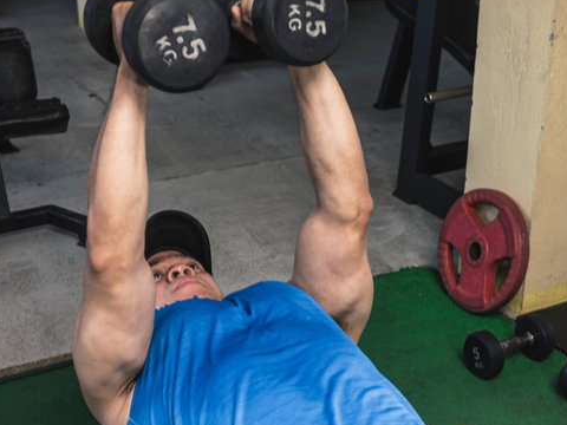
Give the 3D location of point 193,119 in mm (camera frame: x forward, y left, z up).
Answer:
(3841, 493, 509)

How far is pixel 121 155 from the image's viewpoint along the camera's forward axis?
3.51 ft

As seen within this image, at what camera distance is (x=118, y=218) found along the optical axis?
1.08 meters

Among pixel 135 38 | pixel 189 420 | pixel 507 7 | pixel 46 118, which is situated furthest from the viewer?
pixel 46 118

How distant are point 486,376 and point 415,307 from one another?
1.31 ft

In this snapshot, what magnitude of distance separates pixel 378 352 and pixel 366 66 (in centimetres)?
324

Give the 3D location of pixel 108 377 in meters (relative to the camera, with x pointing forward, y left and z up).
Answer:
(1.21, 0.30, -0.28)

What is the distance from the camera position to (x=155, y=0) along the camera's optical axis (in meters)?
0.93

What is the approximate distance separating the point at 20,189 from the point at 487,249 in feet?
6.51

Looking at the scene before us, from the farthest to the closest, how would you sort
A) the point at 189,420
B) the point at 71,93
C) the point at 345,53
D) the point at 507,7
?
the point at 345,53 > the point at 71,93 > the point at 507,7 > the point at 189,420

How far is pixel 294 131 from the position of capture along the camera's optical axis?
3.64 meters

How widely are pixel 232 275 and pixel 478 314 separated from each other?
809 mm

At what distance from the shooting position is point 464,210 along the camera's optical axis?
2.14m

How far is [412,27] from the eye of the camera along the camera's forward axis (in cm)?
316

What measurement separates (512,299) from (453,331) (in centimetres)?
20

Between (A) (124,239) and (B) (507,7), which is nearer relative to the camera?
(A) (124,239)

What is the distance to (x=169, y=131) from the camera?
365 centimetres

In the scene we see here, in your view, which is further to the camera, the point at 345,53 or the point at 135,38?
the point at 345,53

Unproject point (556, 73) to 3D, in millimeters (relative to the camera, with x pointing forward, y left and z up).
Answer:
(1786, -722, 367)

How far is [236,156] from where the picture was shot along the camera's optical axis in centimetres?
334

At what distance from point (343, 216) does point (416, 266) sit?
114 cm

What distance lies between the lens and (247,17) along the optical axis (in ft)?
3.68

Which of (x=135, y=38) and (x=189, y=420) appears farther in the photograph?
(x=189, y=420)
